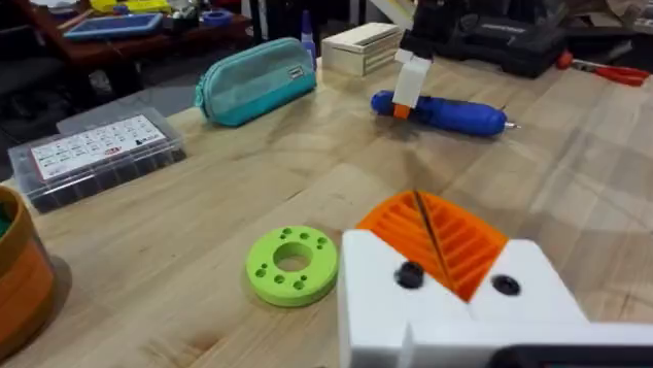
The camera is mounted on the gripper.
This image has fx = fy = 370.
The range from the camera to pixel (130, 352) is 307 mm.
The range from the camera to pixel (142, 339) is 316 mm.
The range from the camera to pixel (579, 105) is 653 mm.
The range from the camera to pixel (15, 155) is 488 mm.
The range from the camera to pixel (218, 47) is 3019 mm.
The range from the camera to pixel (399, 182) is 485 mm.
